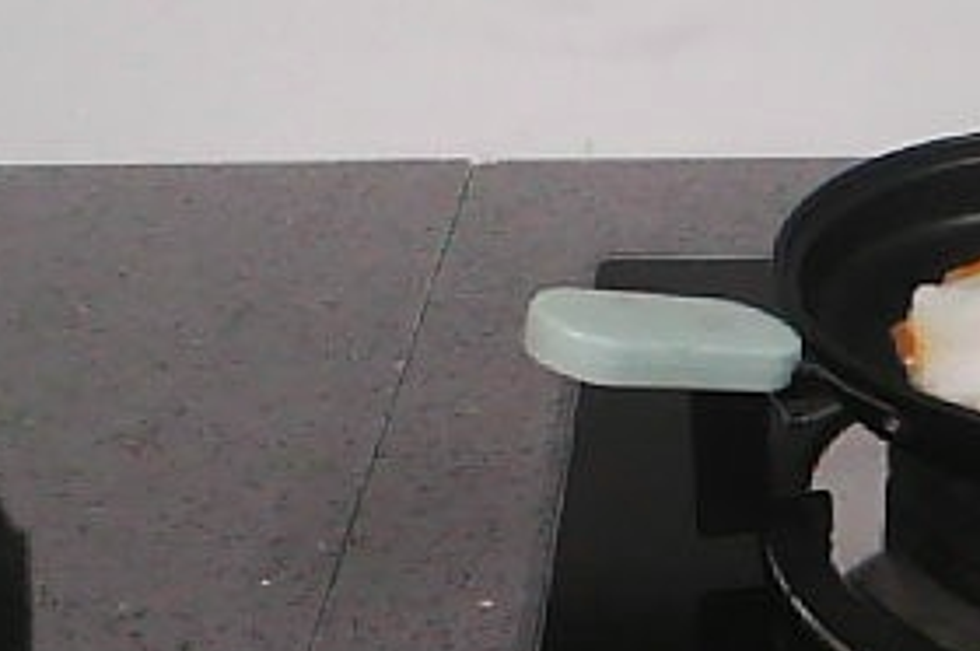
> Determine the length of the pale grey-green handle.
I'd guess 6.3 cm.
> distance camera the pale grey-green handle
35.4 cm or so.
